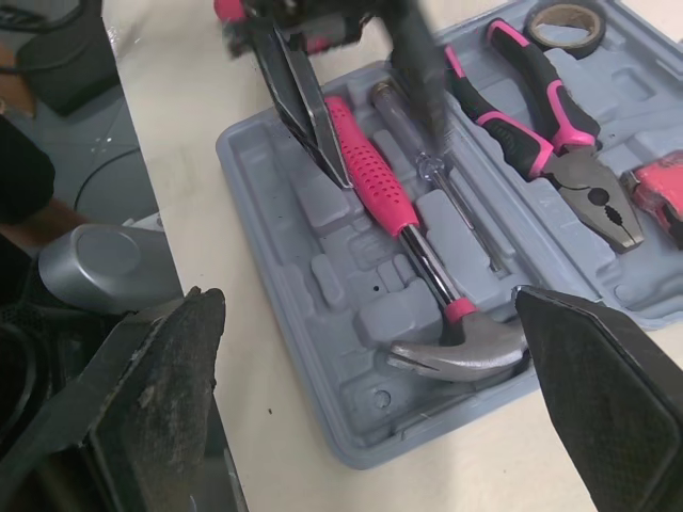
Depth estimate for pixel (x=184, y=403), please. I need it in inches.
It's 2.9 in away.
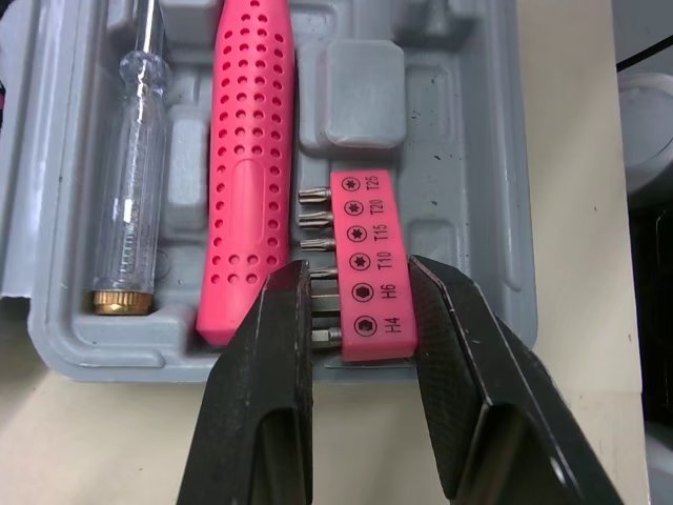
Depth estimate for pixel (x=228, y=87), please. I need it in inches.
It's 4.2 in away.
